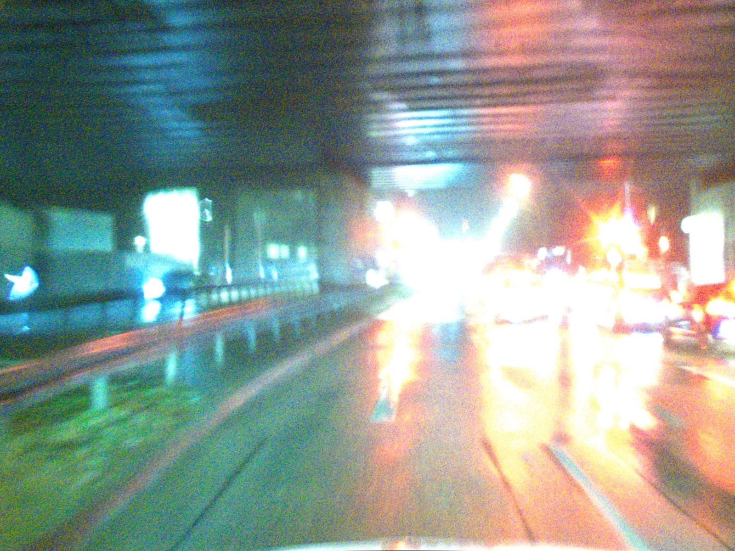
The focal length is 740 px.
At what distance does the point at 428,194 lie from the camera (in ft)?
137

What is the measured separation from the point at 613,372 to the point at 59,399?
30.7 ft

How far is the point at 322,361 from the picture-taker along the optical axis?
13.1m

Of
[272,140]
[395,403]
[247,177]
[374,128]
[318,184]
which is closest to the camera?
[395,403]

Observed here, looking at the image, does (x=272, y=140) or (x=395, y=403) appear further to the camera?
(x=272, y=140)

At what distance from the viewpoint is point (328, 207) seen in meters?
27.8

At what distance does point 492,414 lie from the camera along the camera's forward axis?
26.9 feet

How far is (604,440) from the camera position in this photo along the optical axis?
7.04 m

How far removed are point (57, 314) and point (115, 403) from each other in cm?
1065

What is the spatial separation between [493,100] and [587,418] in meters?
9.64

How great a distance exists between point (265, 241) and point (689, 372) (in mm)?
63107

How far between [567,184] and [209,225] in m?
52.6

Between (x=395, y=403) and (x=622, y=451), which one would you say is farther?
(x=395, y=403)

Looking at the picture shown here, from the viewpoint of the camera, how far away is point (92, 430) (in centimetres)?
650

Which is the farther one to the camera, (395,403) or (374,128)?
(374,128)

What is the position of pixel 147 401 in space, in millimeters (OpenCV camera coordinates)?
(-2341, 1279, 8015)

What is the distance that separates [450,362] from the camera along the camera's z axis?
1274 centimetres

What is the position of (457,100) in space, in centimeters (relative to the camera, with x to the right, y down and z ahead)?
(200, -368, 1630)

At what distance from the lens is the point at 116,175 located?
31348 mm

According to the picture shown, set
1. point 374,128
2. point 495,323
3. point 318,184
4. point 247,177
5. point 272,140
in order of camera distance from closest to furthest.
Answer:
1. point 374,128
2. point 272,140
3. point 495,323
4. point 318,184
5. point 247,177

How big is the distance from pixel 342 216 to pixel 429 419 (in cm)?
2025

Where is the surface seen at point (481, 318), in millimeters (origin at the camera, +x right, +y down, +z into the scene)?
(3593, 1296, 23198)

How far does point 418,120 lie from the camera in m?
18.3
